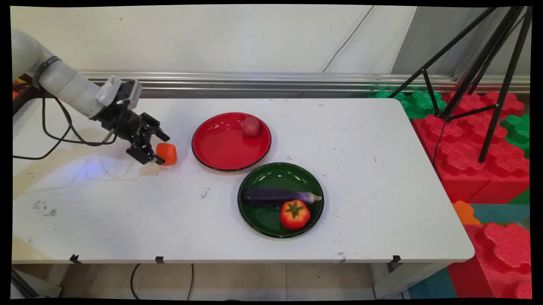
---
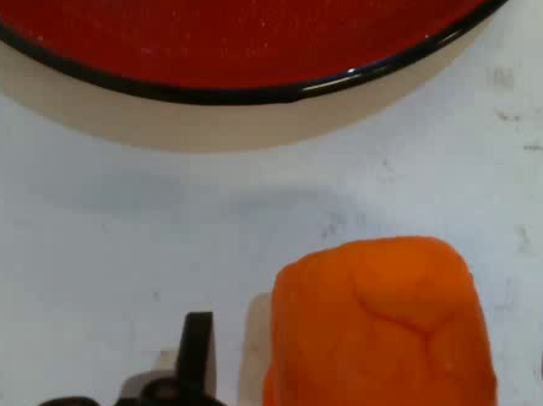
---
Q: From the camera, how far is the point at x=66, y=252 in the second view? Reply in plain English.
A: I'd estimate 24.5cm.
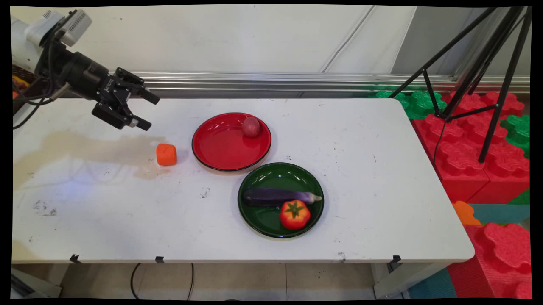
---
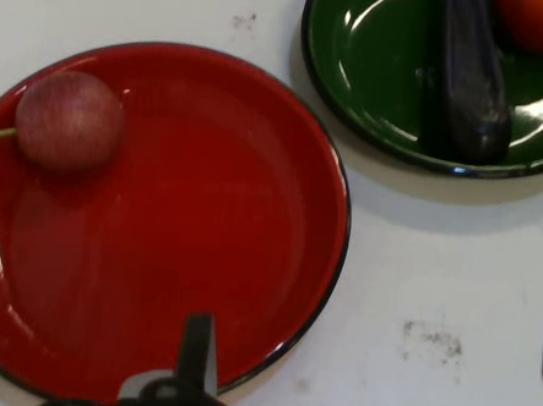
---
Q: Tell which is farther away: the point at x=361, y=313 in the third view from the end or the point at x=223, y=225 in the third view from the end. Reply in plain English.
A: That's the point at x=223, y=225 in the third view from the end.
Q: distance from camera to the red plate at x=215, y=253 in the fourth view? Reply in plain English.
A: 45.7cm.
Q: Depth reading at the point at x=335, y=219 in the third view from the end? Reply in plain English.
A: Maybe 24.9cm.
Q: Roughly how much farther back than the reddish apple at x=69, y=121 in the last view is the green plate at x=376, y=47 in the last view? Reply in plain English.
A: My estimate is 9.7cm.
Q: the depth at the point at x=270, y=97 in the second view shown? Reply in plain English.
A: The point at x=270, y=97 in the second view shown sits about 22.5cm away.
